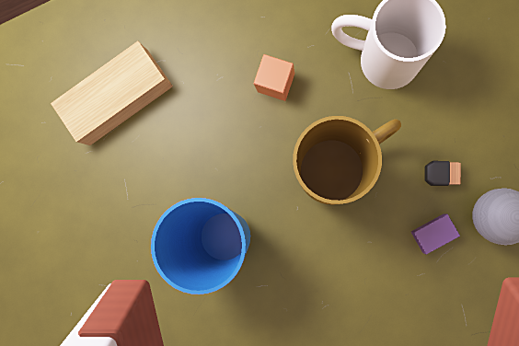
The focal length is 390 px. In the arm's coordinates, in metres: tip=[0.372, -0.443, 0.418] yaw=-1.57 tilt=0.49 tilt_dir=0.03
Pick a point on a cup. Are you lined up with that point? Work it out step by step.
Cup: at (199, 245)
Going straight down, the gripper lands at: (315, 229)
Offset right in the picture ≈ -0.125 m
Offset up in the picture ≈ -0.016 m
Picture right, in the arm's axes = (cos(yaw), sin(yaw)) = (cos(-1.57), sin(-1.57)) = (0.001, -1.000)
Picture up, in the arm's axes = (-sin(yaw), cos(yaw)) = (1.000, 0.001)
Move = offset right · picture right + offset up · picture up = -0.125 · (0.001, -1.000) + (-0.016) · (1.000, 0.001) = (-0.016, 0.125) m
New position = tip + move = (0.372, -0.443) + (-0.016, 0.125) = (0.356, -0.318) m
Distance to move = √((-0.016)² + 0.125²) = 0.126 m
Lined up (within 0.02 m)? 0.126 ≥ 0.02, so no
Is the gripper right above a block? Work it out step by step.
Block: at (435, 234)
Going straight down, the gripper lands at: (315, 229)
Offset right in the picture ≈ 0.125 m
Offset up in the picture ≈ -0.005 m
Picture right, in the arm's axes = (cos(yaw), sin(yaw)) = (cos(-1.57), sin(-1.57)) = (0.001, -1.000)
Picture up, in the arm's axes = (-sin(yaw), cos(yaw)) = (1.000, 0.001)
Move = offset right · picture right + offset up · picture up = 0.125 · (0.001, -1.000) + (-0.005) · (1.000, 0.001) = (-0.005, -0.125) m
New position = tip + move = (0.372, -0.443) + (-0.005, -0.125) = (0.367, -0.568) m
Distance to move = √((-0.005)² + (-0.125)²) = 0.125 m
Lined up (within 0.02 m)? 0.125 ≥ 0.02, so no
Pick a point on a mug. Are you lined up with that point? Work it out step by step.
Mug: at (340, 158)
Going straight down, the gripper lands at: (315, 229)
Offset right in the picture ≈ 0.028 m
Offset up in the picture ≈ 0.077 m
Picture right, in the arm's axes = (cos(yaw), sin(yaw)) = (cos(-1.57), sin(-1.57)) = (0.001, -1.000)
Picture up, in the arm's axes = (-sin(yaw), cos(yaw)) = (1.000, 0.001)
Move = offset right · picture right + offset up · picture up = 0.028 · (0.001, -1.000) + 0.077 · (1.000, 0.001) = (0.077, -0.028) m
New position = tip + move = (0.372, -0.443) + (0.077, -0.028) = (0.449, -0.471) m
Distance to move = √(0.077² + (-0.028)²) = 0.082 m
Lined up (within 0.02 m)? 0.082 ≥ 0.02, so no
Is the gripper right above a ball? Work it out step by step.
Ball: at (504, 216)
Going straight down, the gripper lands at: (315, 229)
Offset right in the picture ≈ 0.177 m
Offset up in the picture ≈ 0.014 m
Picture right, in the arm's axes = (cos(yaw), sin(yaw)) = (cos(-1.57), sin(-1.57)) = (0.001, -1.000)
Picture up, in the arm's axes = (-sin(yaw), cos(yaw)) = (1.000, 0.001)
Move = offset right · picture right + offset up · picture up = 0.177 · (0.001, -1.000) + 0.014 · (1.000, 0.001) = (0.014, -0.177) m
New position = tip + move = (0.372, -0.443) + (0.014, -0.177) = (0.386, -0.620) m
Distance to move = √(0.014² + (-0.177)²) = 0.178 m
Lined up (within 0.02 m)? 0.178 ≥ 0.02, so no
